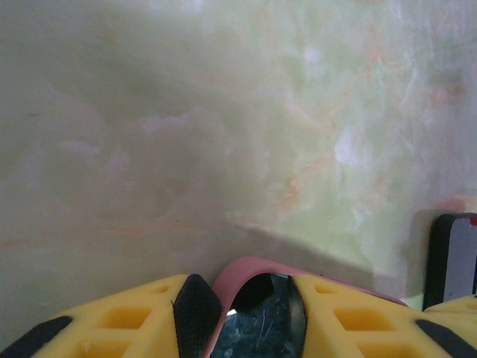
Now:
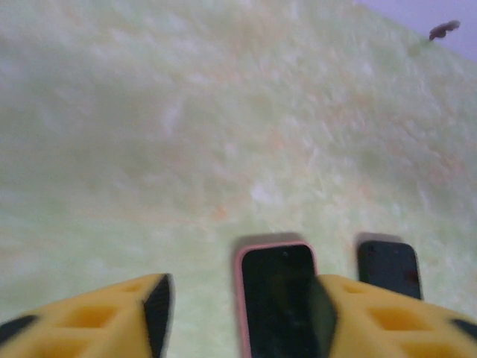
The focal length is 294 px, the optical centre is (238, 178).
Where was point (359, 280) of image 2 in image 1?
[427, 264]
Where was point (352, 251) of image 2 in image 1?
[426, 230]
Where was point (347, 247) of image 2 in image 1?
[423, 224]
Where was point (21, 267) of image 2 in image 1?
out of view
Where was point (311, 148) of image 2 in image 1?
[411, 69]
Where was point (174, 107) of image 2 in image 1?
out of view
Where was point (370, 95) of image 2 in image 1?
out of view
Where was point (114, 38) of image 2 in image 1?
out of view
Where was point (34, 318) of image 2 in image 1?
on the gripper
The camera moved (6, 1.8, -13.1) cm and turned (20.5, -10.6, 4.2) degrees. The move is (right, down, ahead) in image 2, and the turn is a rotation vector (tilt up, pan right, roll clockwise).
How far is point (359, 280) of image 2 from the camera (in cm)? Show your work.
Same point in image 1: (427, 264)
Lens distortion: small
Without the rotation = (427, 264) rotated by (-20.5, 10.6, -4.2) degrees = (584, 405)
Parallax in x = 584 - 359 = 225 px
Pixels from centre = 584 - 238 = 346 px
Depth = (focal length · move right - pixels from centre · move ahead) / parallax = (294 · 6 - 346 · (-13.1)) / 225 = (1764 - (-4532.6)) / 225 = 6296.6 / 225 = 28.0 cm
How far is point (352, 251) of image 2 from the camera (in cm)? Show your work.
Same point in image 1: (426, 230)
Lens distortion: small
Without the rotation = (426, 230) rotated by (-20.5, 10.6, -4.2) degrees = (562, 350)
Parallax in x = 562 - 352 = 210 px
Pixels from centre = 562 - 238 = 324 px
Depth = (focal length · move right - pixels from centre · move ahead) / parallax = (294 · 6 - 324 · (-13.1)) / 210 = (1764 - (-4244.4)) / 210 = 6008.4 / 210 = 28.6 cm
